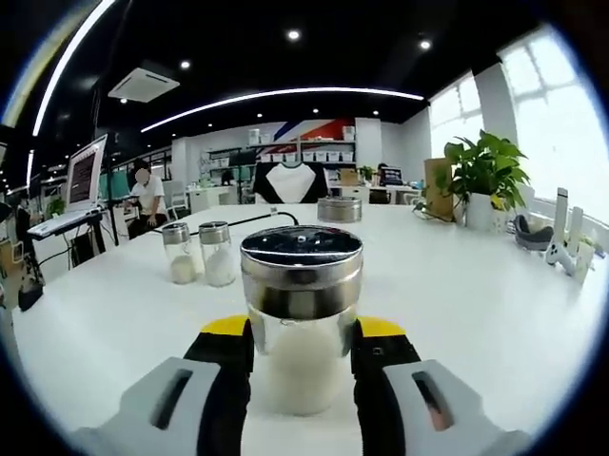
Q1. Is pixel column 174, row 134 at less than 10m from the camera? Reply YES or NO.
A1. YES

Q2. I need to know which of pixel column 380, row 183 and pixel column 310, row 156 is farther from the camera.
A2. pixel column 310, row 156

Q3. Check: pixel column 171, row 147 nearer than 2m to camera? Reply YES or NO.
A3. NO

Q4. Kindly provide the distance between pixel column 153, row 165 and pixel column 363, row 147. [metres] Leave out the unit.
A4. 6.35

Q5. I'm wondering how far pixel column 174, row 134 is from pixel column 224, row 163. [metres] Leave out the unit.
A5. 2.19

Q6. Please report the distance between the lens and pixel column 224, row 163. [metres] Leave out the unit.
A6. 5.13

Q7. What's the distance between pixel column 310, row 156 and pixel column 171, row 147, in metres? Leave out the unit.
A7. 4.39

